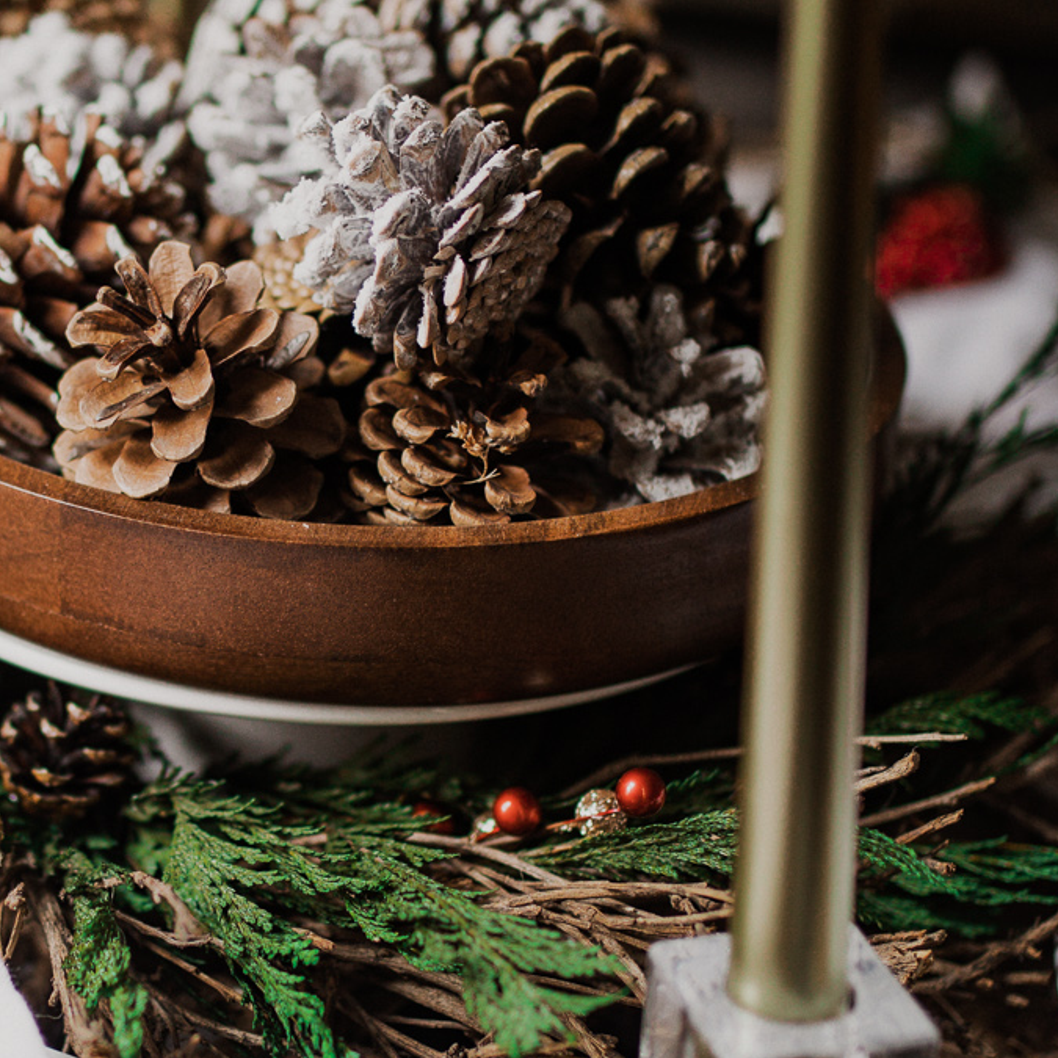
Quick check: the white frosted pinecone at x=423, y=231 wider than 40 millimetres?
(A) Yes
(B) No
A
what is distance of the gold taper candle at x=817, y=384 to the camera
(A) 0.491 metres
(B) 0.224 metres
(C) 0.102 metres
A
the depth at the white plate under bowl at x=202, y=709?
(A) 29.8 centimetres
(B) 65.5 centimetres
B
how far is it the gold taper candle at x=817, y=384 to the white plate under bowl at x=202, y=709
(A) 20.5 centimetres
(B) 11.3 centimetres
A
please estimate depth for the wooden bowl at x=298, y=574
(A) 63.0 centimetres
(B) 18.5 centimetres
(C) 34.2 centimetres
A
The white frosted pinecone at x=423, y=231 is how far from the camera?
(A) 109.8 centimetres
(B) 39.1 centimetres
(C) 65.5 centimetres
C
